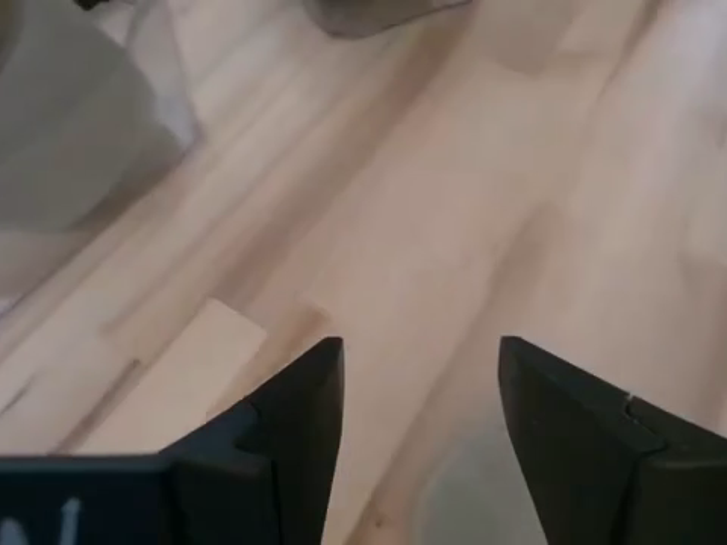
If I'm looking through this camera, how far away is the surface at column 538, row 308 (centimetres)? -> The camera is separated from the surface at column 538, row 308 by 28.4cm.
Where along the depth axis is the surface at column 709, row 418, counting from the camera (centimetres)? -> The z-distance from the camera to the surface at column 709, row 418 is 25.5cm.
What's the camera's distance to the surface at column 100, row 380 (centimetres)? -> The z-distance from the camera to the surface at column 100, row 380 is 26.5cm.
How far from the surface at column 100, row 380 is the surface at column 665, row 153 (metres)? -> From the surface at column 665, row 153 to the surface at column 100, row 380 it is 0.388m.
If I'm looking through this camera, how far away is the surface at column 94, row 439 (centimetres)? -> The surface at column 94, row 439 appears at a camera distance of 25.1cm.
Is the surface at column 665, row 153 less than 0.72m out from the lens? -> yes
